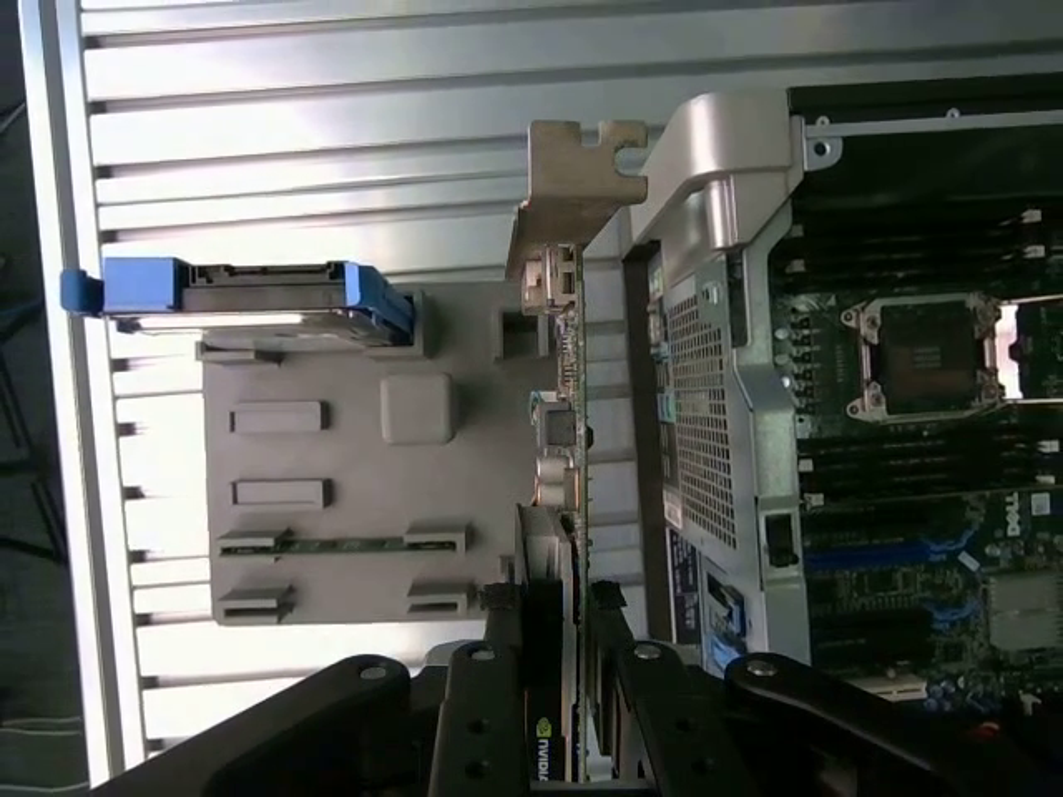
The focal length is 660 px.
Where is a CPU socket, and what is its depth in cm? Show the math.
Pixel: (927, 352)
Endpoints: (860, 362), (993, 353)
Size in pixels = √((993 − 860)² + (362 − 353)²) = 133 px
Physical size ≈ 8.1 cm
Distance = focal length × physical size ÷ size in pixels = 660 × 8.1 ÷ 133 = 40.2 cm
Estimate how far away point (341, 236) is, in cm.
40.6
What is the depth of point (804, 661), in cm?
24.2
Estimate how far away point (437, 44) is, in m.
0.403
